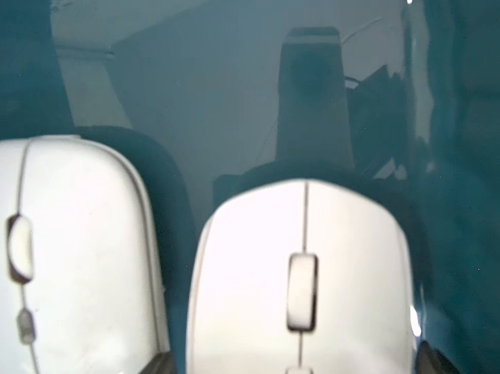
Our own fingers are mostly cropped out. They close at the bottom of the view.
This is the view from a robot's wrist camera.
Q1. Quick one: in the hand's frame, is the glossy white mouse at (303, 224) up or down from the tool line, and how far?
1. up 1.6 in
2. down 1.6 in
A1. 1

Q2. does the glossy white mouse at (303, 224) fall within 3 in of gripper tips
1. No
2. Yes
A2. 2

